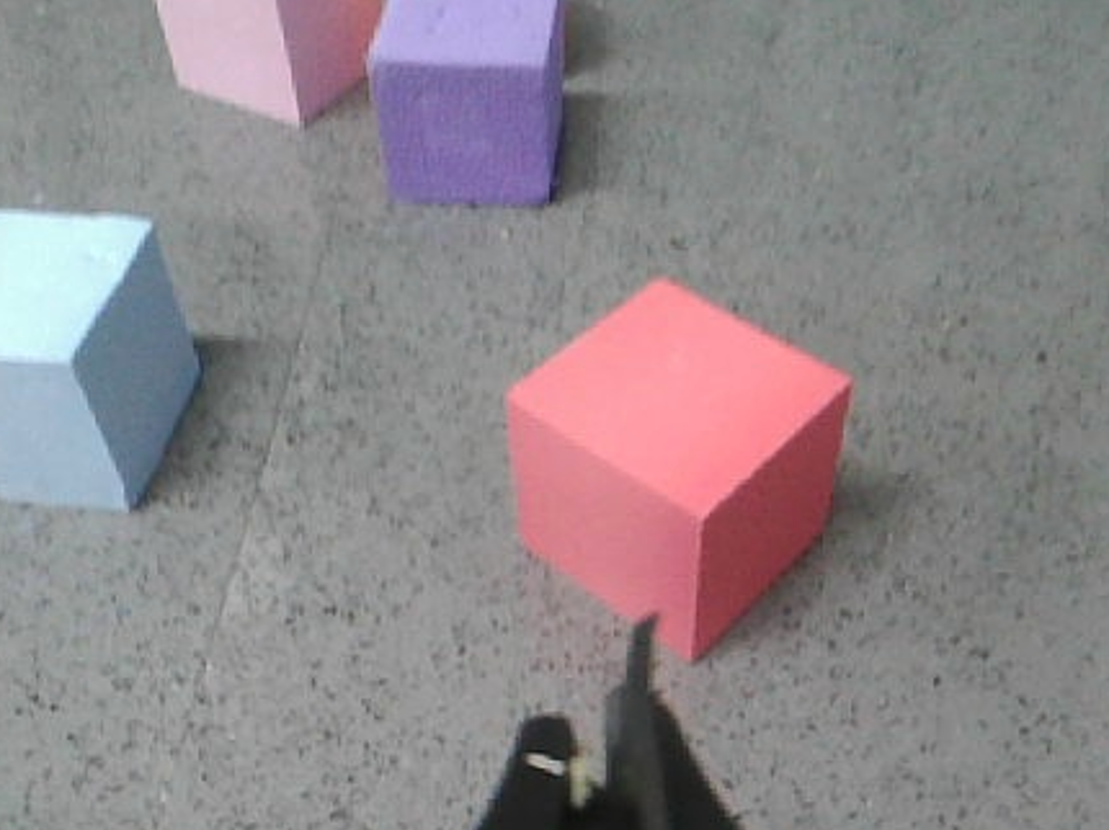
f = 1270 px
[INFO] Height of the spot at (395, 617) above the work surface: 0 in.
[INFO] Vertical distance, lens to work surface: 11 in.
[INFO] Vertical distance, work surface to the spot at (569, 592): 0 in.
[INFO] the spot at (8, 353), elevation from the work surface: 2 in.
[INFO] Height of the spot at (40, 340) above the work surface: 2 in.
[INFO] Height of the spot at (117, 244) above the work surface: 2 in.
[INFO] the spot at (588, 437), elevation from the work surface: 2 in.
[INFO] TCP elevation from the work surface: 7 in.
